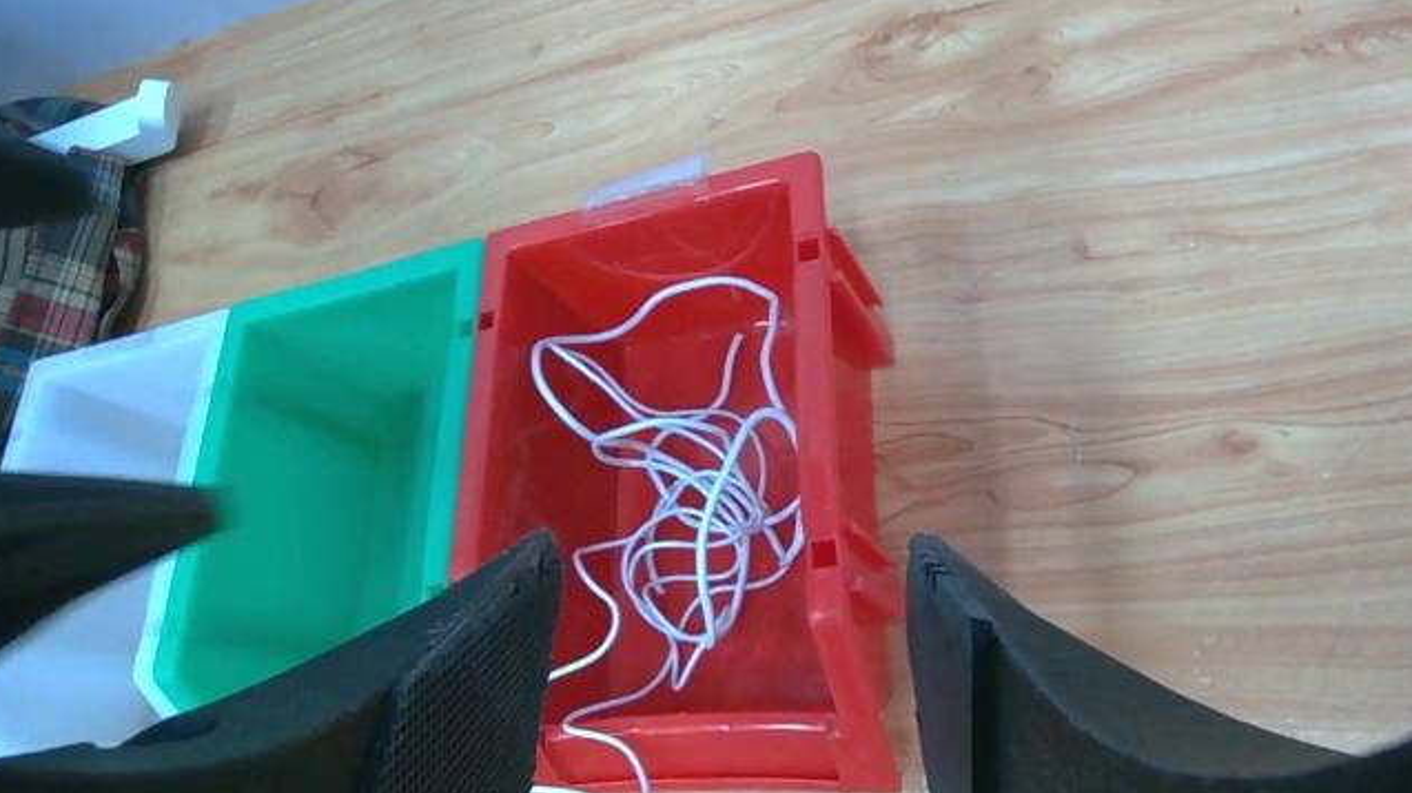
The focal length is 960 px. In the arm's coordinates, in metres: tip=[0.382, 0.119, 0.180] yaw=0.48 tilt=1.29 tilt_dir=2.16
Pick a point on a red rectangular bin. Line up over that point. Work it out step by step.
Red rectangular bin: pixel (772, 725)
Where the gripper would land: (961, 694)
Gap right in the picture ≈ -0.044 m
Gap up in the picture ≈ -0.012 m
Picture right, in the arm's axes = (cos(yaw), sin(yaw)) = (cos(0.48), sin(0.48)) = (0.887, 0.462)
Picture up, in the arm's axes = (-sin(yaw), cos(yaw)) = (-0.462, 0.887)
Move = gap right * picture right + gap up * picture up = -0.044 * (0.887, 0.462) + (-0.012) * (-0.462, 0.887) = (-0.033, -0.031) m
New position = tip + move = (0.382, 0.119) + (-0.033, -0.031) = (0.349, 0.088) m
Length of the move = sqrt((-0.033)^2 + (-0.031)^2) = 0.045 m
Lined up already (within 0.02 m)? 0.045 >= 0.02, so no
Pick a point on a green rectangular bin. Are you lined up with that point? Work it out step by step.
Green rectangular bin: pixel (329, 461)
Where the gripper would land: (961, 694)
Gap right in the picture ≈ -0.243 m
Gap up in the picture ≈ 0.100 m
Picture right, in the arm's axes = (cos(yaw), sin(yaw)) = (cos(0.48), sin(0.48)) = (0.887, 0.462)
Picture up, in the arm's axes = (-sin(yaw), cos(yaw)) = (-0.462, 0.887)
Move = gap right * picture right + gap up * picture up = -0.243 * (0.887, 0.462) + 0.100 * (-0.462, 0.887) = (-0.262, -0.024) m
New position = tip + move = (0.382, 0.119) + (-0.262, -0.024) = (0.120, 0.095) m
Length of the move = sqrt((-0.262)^2 + (-0.024)^2) = 0.263 m
Lined up (within 0.02 m)? 0.263 >= 0.02, so no
